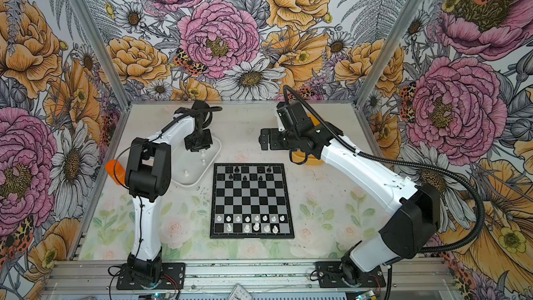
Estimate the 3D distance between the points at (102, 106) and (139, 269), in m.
0.70
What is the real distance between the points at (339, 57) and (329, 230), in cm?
73.1
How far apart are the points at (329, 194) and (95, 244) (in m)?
0.84
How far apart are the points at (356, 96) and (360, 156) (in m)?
0.88
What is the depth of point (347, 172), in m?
0.53
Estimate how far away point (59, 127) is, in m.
0.81
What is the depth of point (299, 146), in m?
0.61
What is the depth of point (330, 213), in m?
0.88
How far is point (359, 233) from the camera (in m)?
0.84
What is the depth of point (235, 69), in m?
1.14
